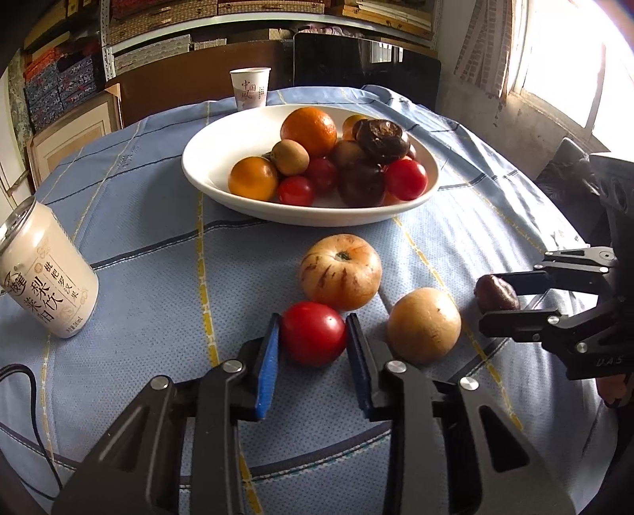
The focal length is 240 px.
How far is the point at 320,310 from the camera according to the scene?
0.11 metres

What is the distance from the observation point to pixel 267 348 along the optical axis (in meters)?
0.09

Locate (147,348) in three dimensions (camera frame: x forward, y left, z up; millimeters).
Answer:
(115, 99, -52)

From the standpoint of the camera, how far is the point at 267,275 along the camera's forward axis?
154mm

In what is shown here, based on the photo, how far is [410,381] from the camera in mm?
69

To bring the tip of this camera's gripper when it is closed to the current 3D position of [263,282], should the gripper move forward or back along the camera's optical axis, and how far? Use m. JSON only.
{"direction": "forward", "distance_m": 0.020}

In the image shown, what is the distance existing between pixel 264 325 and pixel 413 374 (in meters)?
0.09

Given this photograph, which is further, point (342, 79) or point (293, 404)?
point (342, 79)

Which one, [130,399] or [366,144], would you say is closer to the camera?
[130,399]

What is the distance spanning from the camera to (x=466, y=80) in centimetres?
95.8

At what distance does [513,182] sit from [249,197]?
40.8 cm

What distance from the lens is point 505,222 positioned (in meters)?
0.22

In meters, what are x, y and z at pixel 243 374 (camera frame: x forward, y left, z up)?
(0.076, 0.024, -0.039)

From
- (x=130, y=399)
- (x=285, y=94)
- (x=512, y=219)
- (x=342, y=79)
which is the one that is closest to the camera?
(x=130, y=399)

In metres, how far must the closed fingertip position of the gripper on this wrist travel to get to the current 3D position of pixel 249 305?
0.04

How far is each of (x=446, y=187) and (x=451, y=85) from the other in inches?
60.37

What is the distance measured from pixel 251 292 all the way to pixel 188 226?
0.276 ft

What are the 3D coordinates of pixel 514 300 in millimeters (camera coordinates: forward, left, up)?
(115, -128, -25)

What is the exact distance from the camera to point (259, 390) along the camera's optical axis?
2.79 inches

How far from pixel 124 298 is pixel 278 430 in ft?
0.44

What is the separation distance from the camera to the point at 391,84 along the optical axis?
3.512ft

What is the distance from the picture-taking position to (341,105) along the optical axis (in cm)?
42.9

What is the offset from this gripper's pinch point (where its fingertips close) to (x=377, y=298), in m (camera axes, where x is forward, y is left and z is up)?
(0.019, -0.041, 0.011)

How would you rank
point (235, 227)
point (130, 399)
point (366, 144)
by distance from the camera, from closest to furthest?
point (130, 399) → point (366, 144) → point (235, 227)

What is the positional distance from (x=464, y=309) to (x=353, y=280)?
97 mm

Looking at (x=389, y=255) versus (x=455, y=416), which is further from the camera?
(x=389, y=255)

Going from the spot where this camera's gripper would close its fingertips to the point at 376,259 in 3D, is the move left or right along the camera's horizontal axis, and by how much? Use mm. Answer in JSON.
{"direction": "right", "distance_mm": 35}
